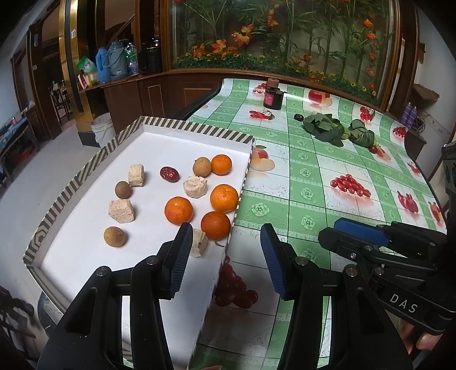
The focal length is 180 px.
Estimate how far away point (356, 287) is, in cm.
5.1
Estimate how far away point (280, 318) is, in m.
0.128
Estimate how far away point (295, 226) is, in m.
0.205
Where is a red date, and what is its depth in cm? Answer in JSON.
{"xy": [169, 174], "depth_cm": 23.0}
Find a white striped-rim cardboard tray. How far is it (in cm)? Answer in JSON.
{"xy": [85, 176], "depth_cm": 19.8}
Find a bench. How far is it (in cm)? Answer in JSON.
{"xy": [308, 176], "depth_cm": 27.2}
